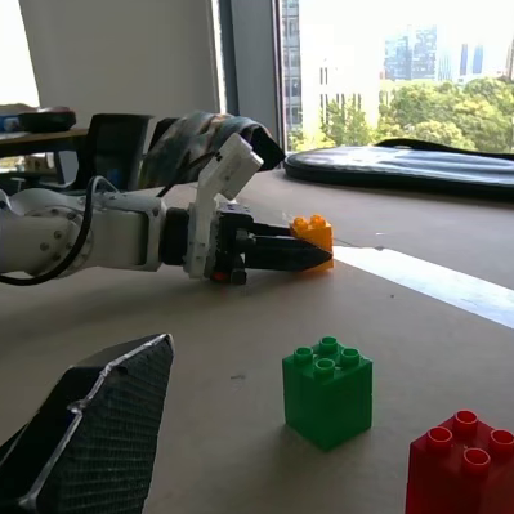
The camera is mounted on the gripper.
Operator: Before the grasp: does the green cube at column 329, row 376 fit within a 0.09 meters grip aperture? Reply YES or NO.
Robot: YES.
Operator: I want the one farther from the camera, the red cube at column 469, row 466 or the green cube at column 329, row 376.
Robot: The green cube.
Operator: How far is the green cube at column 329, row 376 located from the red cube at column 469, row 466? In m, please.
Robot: About 0.077 meters.
